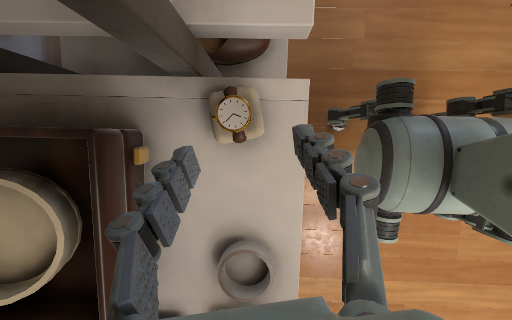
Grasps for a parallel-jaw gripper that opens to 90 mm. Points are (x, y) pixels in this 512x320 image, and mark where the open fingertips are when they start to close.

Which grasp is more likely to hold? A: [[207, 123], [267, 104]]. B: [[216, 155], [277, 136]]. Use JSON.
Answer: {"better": "A", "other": "slips"}

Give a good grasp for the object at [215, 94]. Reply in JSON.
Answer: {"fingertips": [[203, 123], [272, 110]]}

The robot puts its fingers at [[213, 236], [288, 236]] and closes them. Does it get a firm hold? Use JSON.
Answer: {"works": false, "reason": "slips"}

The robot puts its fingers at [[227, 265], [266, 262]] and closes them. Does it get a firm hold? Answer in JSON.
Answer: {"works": false, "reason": "too_narrow"}

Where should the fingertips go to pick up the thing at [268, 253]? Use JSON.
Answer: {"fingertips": [[210, 262], [284, 271]]}

